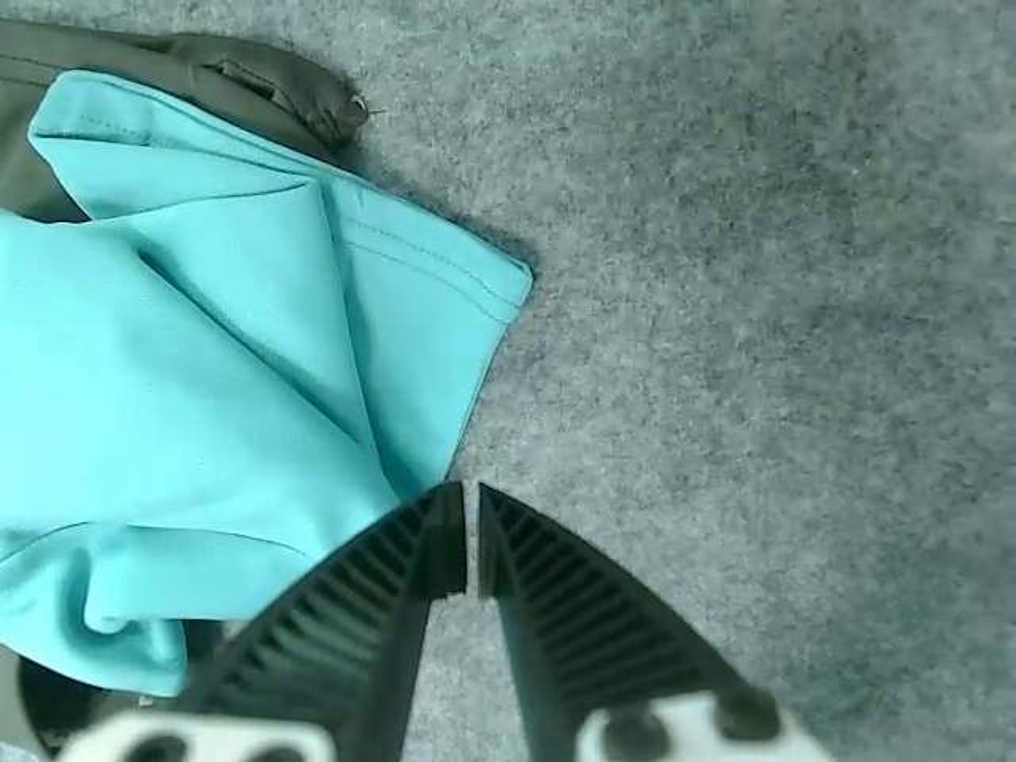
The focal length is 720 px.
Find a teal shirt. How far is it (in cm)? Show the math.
Pixel: (245, 356)
Opposite edges: (76, 678), (302, 155)
Span in the image = √((302 − 76)² + (678 − 155)²) = 570 px
True span ≈ 13.9 cm
Distance = focal length × true span ÷ span in the image = 720 × 13.9 ÷ 570 = 17.6 cm
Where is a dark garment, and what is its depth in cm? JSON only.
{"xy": [273, 94], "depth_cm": 17.8}
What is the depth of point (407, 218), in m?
0.183
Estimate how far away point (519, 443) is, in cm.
20.3
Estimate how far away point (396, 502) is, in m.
0.186
